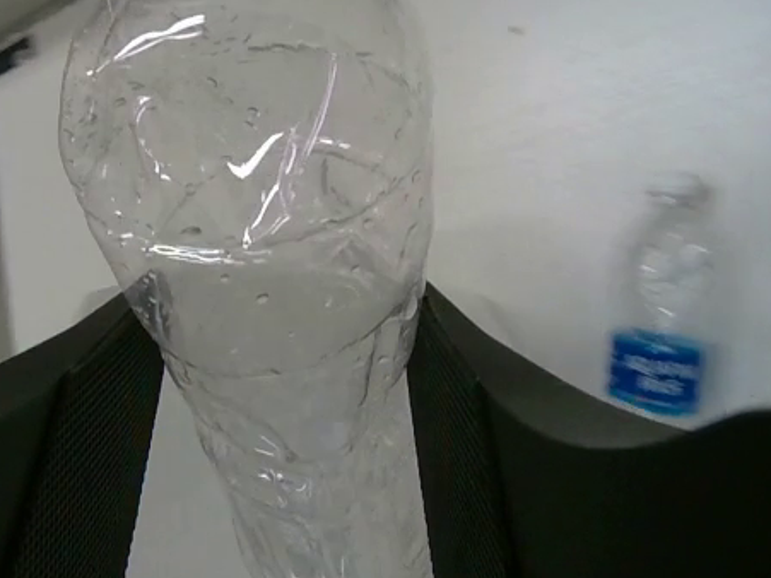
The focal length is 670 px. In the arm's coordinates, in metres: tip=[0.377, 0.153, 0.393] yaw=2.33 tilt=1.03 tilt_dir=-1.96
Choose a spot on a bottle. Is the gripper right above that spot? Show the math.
Bottle: at (660, 341)
Spot straight below the gripper: (614, 245)
Gap right in the picture ~ 0.033 m
Gap up in the picture ~ -0.058 m
Picture right, in the arm's axes = (cos(yaw), sin(yaw)) = (cos(2.33), sin(2.33)) = (-0.688, 0.725)
Picture up, in the arm's axes = (-sin(yaw), cos(yaw)) = (-0.725, -0.688)
Move = gap right * picture right + gap up * picture up = 0.033 * (-0.688, 0.725) + (-0.058) * (-0.725, -0.688) = (0.019, 0.064) m
New position = tip + move = (0.377, 0.153) + (0.019, 0.064) = (0.396, 0.217) m
Distance to move = sqrt(0.019**2 + 0.064**2) = 0.067 m
Lined up (within 0.02 m)? 0.067 >= 0.02, so no
